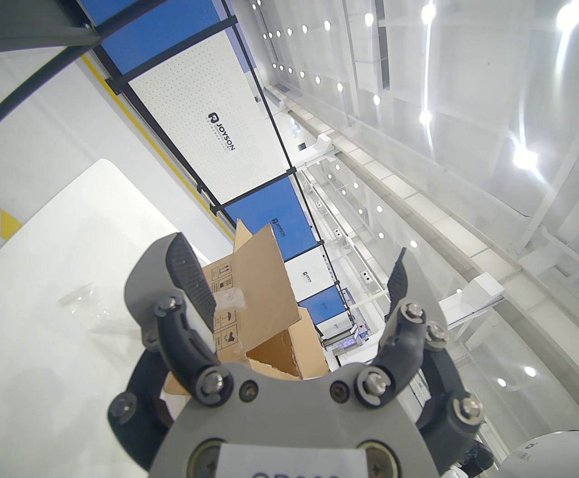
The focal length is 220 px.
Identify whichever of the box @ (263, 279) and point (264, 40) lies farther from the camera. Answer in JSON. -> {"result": "point (264, 40)"}
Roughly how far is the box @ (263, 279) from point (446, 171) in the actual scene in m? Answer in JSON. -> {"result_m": 6.16}
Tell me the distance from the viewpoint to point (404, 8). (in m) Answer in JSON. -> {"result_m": 3.85}
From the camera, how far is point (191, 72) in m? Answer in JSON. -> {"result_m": 1.86}
